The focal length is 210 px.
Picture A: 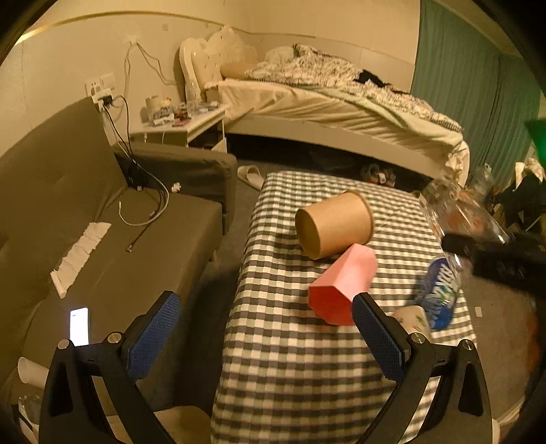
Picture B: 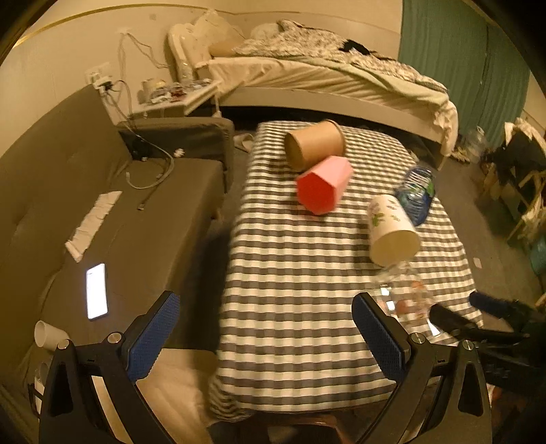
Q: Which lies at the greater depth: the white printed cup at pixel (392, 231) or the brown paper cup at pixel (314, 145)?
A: brown paper cup
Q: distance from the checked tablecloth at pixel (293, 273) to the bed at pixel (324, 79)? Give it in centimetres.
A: 133.8
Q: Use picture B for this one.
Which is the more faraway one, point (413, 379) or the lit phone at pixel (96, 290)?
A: lit phone at pixel (96, 290)
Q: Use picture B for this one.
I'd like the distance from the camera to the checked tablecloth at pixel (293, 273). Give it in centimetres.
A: 24.8
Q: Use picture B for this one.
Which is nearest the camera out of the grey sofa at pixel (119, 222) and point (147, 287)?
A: point (147, 287)
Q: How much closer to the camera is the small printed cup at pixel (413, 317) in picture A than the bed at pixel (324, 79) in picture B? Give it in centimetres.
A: 84.7
